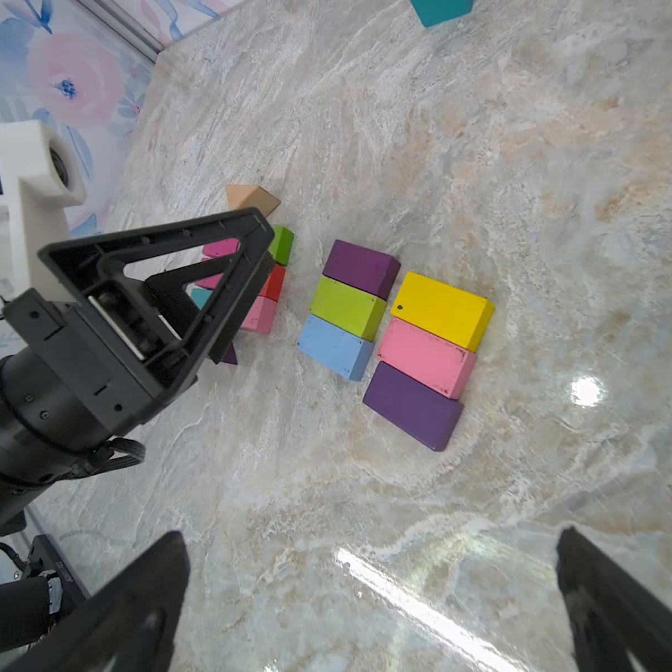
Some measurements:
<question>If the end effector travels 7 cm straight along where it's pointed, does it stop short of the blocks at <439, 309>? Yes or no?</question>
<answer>Yes</answer>
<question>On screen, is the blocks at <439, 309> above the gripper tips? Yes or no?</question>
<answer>Yes.</answer>
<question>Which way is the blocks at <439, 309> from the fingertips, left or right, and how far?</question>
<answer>37 mm to the right, roughly.</answer>
